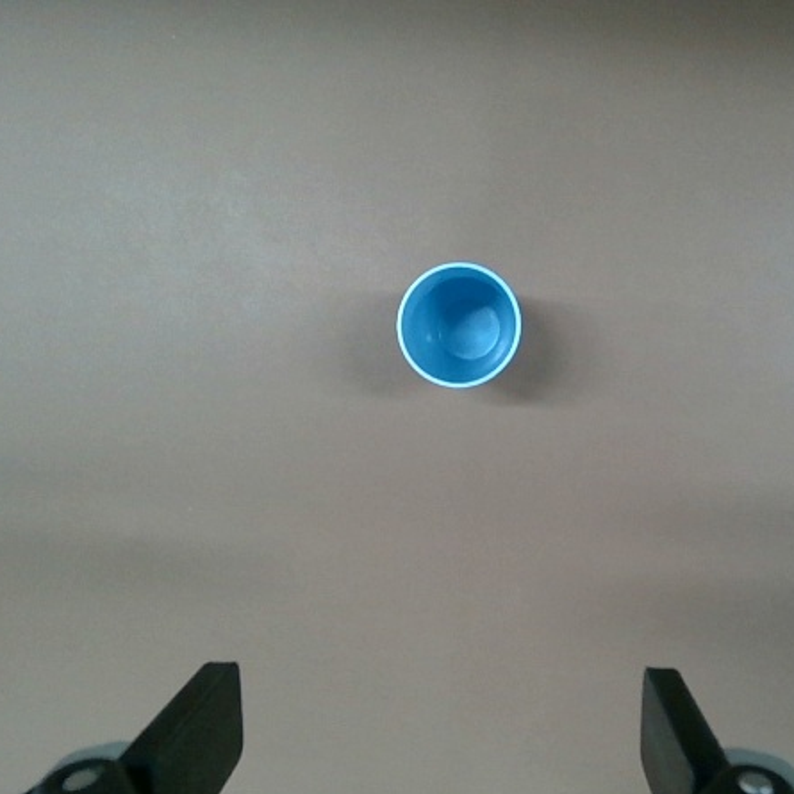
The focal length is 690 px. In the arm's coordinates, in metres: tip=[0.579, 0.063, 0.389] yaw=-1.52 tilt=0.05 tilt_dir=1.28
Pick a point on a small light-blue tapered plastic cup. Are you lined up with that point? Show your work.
Small light-blue tapered plastic cup: pixel (459, 316)
Where the gripper would land: (500, 457)
Offset right in the image ≈ -0.030 m
Offset up in the image ≈ 0.111 m
Image right, in the arm's axes = (cos(yaw), sin(yaw)) = (cos(-1.52), sin(-1.52)) = (0.051, -0.999)
Image up, in the arm's axes = (-sin(yaw), cos(yaw)) = (0.999, 0.051)
Move = offset right × image right + offset up × image up = -0.030 × (0.051, -0.999) + 0.111 × (0.999, 0.051) = (0.109, 0.036) m
Goal = tip + move = (0.579, 0.063) + (0.109, 0.036) = (0.688, 0.099) m
Length of the move = √(0.109² + 0.036²) = 0.115 m
Lined up (within 0.02 m)? 0.115 ≥ 0.02, so no
